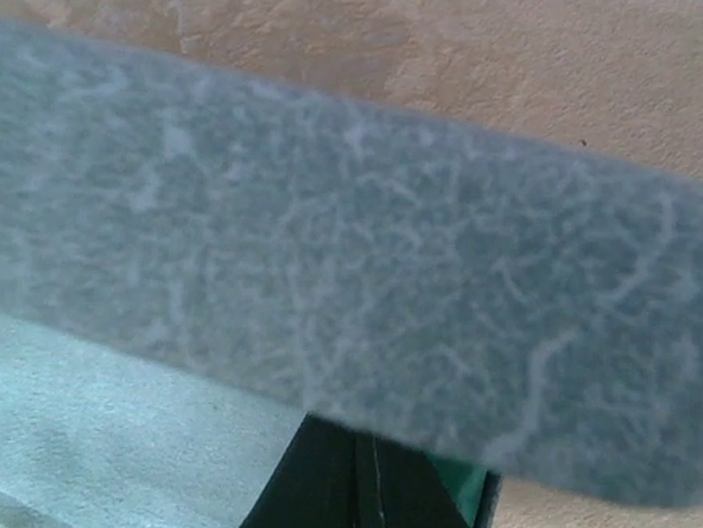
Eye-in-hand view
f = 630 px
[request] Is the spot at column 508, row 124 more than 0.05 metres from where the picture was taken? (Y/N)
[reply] Y.
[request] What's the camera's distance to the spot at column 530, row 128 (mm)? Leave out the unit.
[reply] 109
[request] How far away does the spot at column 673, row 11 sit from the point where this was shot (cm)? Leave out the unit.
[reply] 10.4
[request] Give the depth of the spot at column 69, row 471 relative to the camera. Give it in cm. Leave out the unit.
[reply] 12.4
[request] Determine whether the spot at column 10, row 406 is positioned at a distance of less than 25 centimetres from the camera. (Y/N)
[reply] Y.
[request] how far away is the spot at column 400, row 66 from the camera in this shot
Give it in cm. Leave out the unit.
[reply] 11.2
